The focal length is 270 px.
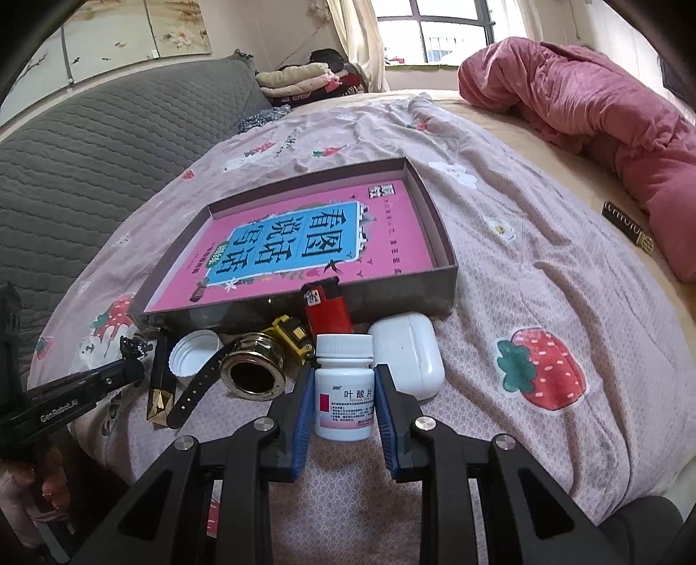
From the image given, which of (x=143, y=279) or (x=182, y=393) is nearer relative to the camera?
(x=182, y=393)

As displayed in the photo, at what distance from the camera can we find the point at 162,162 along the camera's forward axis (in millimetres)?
706

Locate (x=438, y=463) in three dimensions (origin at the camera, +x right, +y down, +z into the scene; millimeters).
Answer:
(24, 41, 57)

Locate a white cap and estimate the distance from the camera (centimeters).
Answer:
[191, 352], 19.8 centimeters

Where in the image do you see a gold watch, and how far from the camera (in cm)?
(255,367), 16.2 cm

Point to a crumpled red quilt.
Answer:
(578, 100)

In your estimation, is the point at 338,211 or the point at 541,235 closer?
the point at 541,235

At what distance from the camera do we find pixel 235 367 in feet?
0.516

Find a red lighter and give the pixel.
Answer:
(326, 308)

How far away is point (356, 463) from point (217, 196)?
50.7cm

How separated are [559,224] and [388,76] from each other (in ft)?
9.260

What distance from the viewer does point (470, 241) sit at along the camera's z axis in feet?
0.674

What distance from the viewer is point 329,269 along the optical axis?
0.727 ft

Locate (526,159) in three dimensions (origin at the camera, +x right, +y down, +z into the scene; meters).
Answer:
(0.336, -0.270, 0.358)

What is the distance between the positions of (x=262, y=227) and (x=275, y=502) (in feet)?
0.939

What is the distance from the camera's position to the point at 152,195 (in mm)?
678

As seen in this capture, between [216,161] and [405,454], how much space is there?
850mm

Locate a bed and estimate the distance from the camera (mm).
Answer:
(500, 270), 186 mm

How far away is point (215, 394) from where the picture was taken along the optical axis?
171 mm

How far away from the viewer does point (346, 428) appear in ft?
0.339

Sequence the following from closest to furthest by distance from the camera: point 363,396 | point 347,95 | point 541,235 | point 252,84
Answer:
point 363,396 < point 541,235 < point 252,84 < point 347,95

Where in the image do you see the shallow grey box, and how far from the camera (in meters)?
[438,228], 0.193 meters

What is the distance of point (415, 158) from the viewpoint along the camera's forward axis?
1.146 ft
